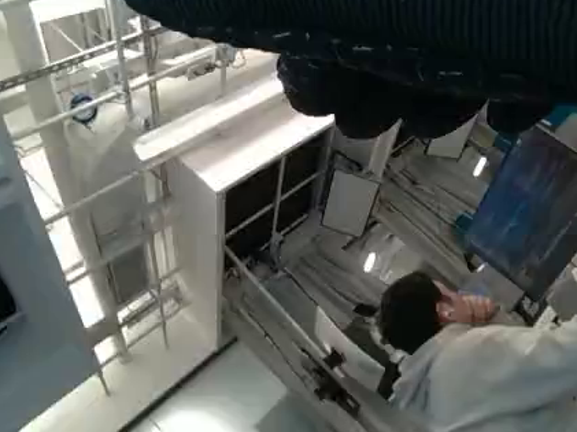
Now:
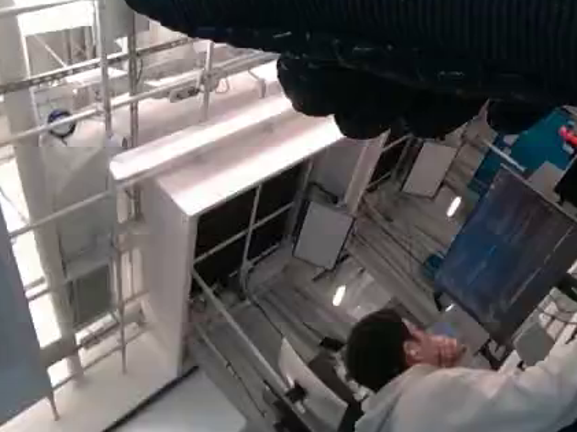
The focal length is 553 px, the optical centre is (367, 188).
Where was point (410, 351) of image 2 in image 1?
[443, 313]
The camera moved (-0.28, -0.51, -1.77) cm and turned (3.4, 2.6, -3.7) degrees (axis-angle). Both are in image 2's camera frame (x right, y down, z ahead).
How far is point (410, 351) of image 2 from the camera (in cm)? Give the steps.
Same point in image 1: (443, 313)
Lens distortion: small
With the camera's turn undone = (443, 313) rotated by (-3.4, -2.6, 3.7) degrees = (409, 351)
Parallax in x = 409 - 410 = -1 px, too small to triangulate
Depth ≈ 135.7 cm
